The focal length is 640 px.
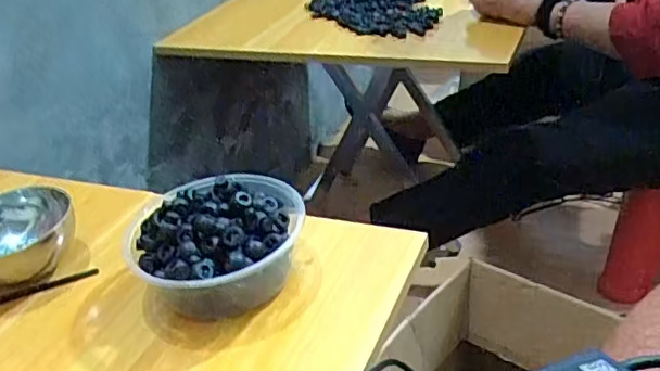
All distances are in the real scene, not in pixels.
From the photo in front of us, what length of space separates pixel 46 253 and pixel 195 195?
14.0cm

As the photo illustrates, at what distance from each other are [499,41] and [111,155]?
0.622 m

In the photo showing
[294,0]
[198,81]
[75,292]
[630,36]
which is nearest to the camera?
[75,292]

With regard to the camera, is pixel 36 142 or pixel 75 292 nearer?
pixel 75 292

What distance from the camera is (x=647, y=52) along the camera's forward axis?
841 mm

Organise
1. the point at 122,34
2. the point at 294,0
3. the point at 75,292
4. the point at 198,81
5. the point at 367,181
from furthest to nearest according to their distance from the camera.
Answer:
the point at 367,181 → the point at 294,0 → the point at 198,81 → the point at 122,34 → the point at 75,292

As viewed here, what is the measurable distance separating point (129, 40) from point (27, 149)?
23.4 cm

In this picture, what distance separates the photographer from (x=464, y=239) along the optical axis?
1226mm

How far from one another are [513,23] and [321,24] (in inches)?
11.62

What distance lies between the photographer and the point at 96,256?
583 millimetres

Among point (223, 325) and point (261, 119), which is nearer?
point (223, 325)

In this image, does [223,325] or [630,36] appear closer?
[223,325]

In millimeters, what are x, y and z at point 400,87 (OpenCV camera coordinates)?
(148, -207, 1345)

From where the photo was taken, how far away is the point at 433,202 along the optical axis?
117.2 cm

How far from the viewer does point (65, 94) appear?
0.886 m

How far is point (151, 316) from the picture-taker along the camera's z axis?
19.78 inches

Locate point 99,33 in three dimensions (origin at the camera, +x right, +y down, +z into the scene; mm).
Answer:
(-330, -218, 913)

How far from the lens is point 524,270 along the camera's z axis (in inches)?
49.11

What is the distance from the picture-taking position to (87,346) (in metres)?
0.487

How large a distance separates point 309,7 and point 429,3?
200 mm

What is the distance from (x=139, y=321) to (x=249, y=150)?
89.1cm

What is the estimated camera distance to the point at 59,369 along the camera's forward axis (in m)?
0.469

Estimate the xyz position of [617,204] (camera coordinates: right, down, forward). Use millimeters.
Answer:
(615, 41, 1367)
